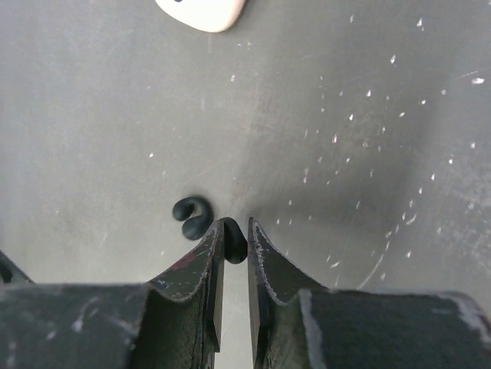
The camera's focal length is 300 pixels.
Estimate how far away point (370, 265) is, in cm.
13.8
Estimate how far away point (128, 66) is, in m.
0.200
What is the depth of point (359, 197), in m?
0.137
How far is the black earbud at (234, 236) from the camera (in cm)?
15.3
